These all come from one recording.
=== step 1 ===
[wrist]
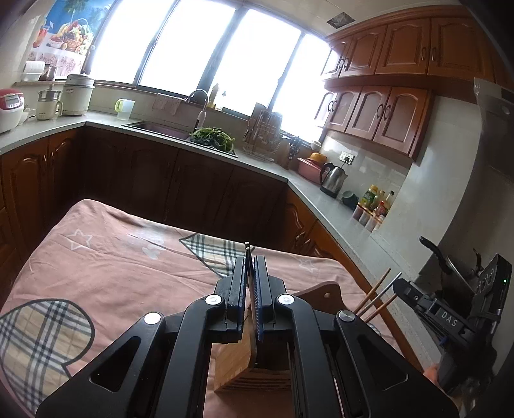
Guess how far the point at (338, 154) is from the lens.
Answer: 1.6 m
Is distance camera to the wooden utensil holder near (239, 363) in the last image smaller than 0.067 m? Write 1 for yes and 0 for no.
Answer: 0
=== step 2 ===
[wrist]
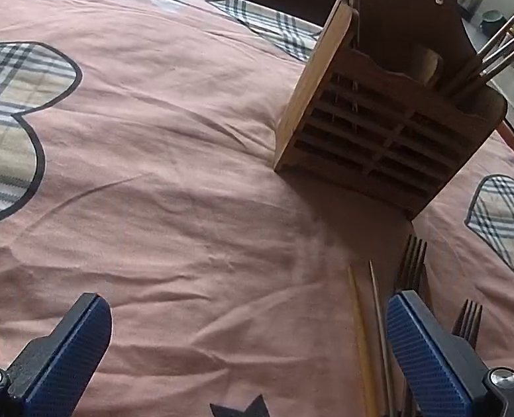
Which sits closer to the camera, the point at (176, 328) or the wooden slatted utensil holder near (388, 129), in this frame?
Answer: the point at (176, 328)
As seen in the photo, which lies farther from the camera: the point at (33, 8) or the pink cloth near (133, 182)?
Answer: the point at (33, 8)
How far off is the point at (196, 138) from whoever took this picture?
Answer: 0.3 m
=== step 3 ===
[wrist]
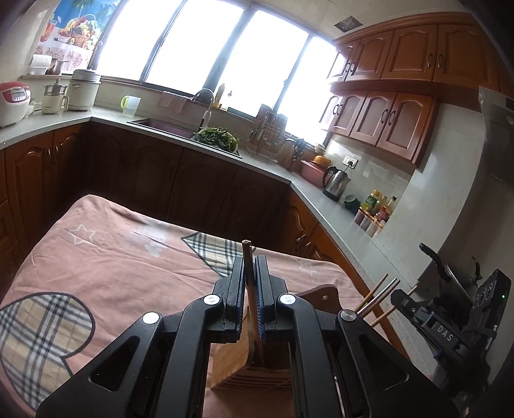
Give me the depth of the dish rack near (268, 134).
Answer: 1.5 m
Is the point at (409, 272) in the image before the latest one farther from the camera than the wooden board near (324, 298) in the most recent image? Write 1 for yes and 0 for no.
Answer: 1
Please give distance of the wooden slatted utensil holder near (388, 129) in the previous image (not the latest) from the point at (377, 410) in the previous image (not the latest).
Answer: 0.2 m
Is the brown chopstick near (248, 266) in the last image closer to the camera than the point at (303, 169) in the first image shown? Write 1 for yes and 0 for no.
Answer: 1
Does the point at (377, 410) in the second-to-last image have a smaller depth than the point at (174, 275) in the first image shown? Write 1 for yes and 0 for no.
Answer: 1
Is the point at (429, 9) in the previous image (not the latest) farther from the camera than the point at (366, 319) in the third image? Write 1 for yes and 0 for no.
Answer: 0
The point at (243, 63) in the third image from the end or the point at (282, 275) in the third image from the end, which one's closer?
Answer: the point at (282, 275) in the third image from the end
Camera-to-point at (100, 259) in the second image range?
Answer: 0.2 m
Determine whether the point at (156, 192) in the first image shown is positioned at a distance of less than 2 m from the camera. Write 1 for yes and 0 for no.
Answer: 1
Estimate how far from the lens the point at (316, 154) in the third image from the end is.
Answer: 1.6 m
